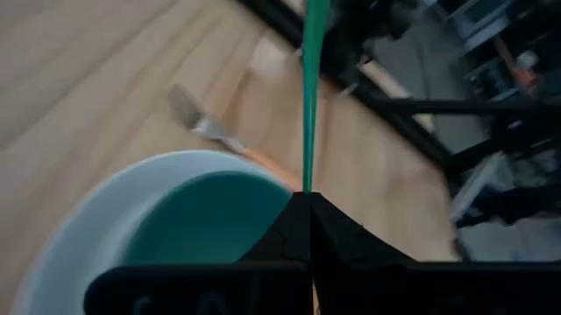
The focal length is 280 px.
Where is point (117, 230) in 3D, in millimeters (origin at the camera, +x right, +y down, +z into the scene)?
(-116, 50, 199)

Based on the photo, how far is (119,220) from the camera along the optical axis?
20.0 centimetres

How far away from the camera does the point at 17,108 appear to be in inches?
7.96

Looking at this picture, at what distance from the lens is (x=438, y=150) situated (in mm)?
617

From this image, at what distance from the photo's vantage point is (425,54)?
4.133 metres

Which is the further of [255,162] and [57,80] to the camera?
[255,162]

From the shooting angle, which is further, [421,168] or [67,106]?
[421,168]

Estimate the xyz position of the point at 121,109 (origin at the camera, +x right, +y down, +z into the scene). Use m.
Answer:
(-0.142, -0.045, 0.248)

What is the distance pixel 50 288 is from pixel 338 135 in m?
0.373

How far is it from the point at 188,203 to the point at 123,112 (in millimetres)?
125

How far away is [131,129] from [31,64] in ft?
0.279

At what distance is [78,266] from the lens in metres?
0.173

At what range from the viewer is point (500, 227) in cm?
72.9

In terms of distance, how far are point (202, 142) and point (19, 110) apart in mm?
137

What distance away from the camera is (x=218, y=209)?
202mm

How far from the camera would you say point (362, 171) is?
43.3 cm

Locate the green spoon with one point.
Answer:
[312,79]

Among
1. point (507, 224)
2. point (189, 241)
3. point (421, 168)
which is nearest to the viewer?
point (189, 241)

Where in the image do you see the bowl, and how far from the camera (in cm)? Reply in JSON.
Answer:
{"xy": [206, 218], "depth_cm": 19.9}
